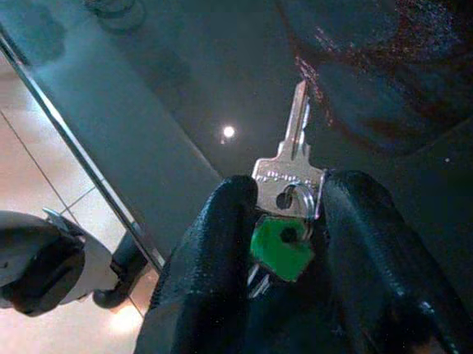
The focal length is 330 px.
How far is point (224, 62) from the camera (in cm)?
14.4
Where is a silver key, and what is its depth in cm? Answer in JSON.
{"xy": [284, 172], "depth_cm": 10.7}
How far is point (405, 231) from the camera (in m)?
0.068
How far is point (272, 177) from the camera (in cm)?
10.6
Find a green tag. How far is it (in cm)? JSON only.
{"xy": [278, 249], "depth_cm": 10.2}
